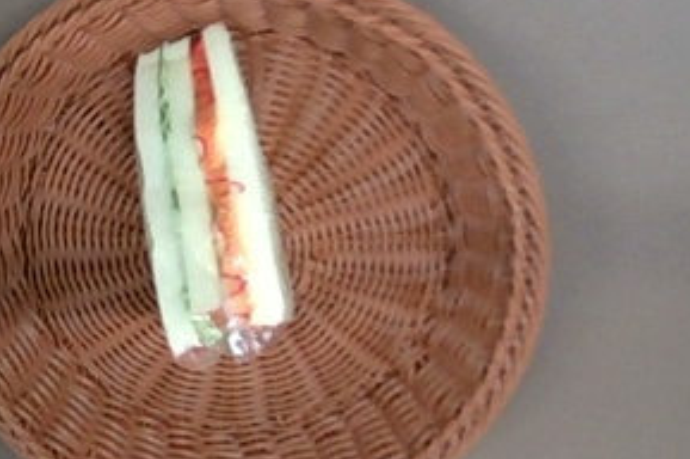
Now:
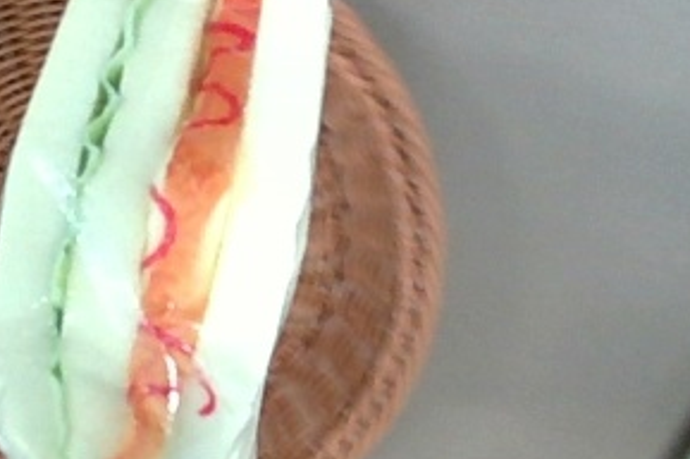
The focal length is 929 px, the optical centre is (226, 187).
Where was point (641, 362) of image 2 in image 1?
out of view
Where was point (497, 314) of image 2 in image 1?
[595, 202]
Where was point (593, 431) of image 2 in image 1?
out of view
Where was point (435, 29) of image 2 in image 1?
out of view
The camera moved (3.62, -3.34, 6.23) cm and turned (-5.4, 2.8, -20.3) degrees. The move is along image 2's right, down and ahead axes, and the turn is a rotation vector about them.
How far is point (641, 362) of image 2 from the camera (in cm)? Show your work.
In image 1: out of view, so can't triangulate
Estimated depth: about 42.0 cm
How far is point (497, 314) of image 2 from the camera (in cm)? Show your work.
In image 1: (595, 202)
Lens distortion: small
Corrected for the turn = (595, 202) rotated by (5.4, -2.8, 20.3) degrees = (531, 233)
Shift in y = 233 - 314 = -81 px
Pixels from centre = 233 - 187 = 46 px
Depth = (focal length * move down - pixels from centre * move ahead) / shift = (929 * (-3.34) - 46 * 6.23) / (-81) = (-3102.86 - 286.58) / (-81) = -3389.44 / (-81) = 41.8 cm
